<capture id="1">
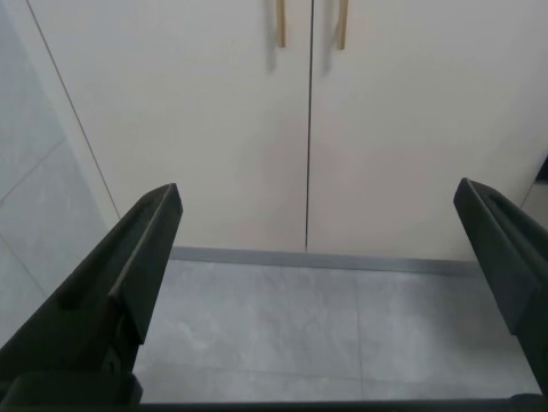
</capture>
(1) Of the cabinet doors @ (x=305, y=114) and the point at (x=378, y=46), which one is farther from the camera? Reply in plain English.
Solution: The cabinet doors @ (x=305, y=114) is more distant.
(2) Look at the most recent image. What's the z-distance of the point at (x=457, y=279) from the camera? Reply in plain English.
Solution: 906 millimeters or so.
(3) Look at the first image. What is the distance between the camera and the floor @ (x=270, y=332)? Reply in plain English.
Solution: That's 844 millimeters.
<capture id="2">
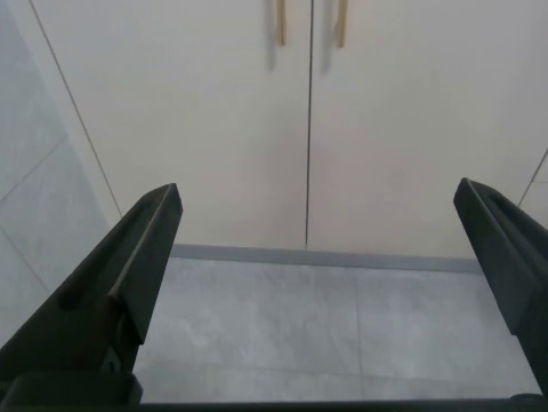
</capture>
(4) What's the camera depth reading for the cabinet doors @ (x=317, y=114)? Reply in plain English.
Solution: 612 millimeters.
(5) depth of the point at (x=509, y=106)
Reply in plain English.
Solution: About 569 millimeters.
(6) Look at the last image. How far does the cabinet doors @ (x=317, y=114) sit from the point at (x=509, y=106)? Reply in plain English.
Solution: About 305 millimeters apart.
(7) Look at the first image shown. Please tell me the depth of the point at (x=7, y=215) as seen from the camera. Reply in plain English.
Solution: Around 551 millimeters.
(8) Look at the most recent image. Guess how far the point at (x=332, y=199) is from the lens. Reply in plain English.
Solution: The point at (x=332, y=199) sits about 742 millimeters away.
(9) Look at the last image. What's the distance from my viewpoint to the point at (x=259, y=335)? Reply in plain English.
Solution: Approximately 839 millimeters.
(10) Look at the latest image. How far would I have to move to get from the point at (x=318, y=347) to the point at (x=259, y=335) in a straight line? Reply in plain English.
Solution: Roughly 133 millimeters.
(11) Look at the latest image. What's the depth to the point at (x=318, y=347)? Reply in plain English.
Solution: 809 millimeters or so.
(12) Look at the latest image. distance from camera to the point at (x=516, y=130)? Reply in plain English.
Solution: I'd say 594 millimeters.
